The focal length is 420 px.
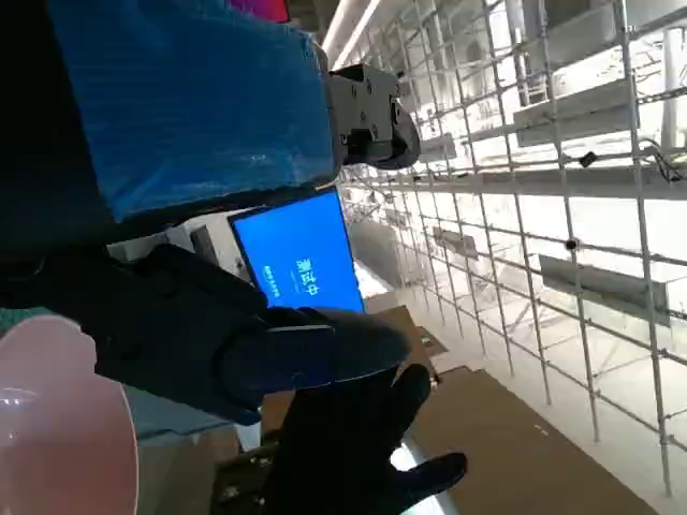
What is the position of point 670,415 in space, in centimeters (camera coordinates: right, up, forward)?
(216.4, -102.6, 274.8)

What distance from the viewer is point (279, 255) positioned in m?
1.441

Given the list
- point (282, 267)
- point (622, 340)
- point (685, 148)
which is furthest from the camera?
point (622, 340)

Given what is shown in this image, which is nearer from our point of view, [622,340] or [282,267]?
[282,267]

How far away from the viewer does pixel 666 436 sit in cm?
273.4

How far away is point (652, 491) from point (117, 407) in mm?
3510

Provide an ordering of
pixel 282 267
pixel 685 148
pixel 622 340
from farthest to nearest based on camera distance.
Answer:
pixel 622 340 > pixel 685 148 > pixel 282 267

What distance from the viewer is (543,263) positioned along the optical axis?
12.056 feet

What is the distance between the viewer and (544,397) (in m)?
3.733

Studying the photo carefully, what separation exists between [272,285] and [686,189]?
2.311 meters

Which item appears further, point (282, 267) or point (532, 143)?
point (532, 143)

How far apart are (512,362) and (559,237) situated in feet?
4.796

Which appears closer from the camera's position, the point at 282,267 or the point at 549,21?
the point at 282,267

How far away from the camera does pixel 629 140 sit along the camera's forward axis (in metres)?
2.575

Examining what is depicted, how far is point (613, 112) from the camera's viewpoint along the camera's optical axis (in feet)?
8.634

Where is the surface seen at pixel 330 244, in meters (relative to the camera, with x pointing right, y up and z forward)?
(-0.042, 0.057, 1.477)

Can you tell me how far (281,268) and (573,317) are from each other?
2.977 m

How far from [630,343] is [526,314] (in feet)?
3.503

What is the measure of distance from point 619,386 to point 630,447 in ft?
1.374

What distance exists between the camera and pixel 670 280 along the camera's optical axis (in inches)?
102.61

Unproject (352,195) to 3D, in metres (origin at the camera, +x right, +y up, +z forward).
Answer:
(0.159, 0.973, 6.367)

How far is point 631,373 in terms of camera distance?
303.2 centimetres

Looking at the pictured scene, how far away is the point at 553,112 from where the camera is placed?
10.046 ft
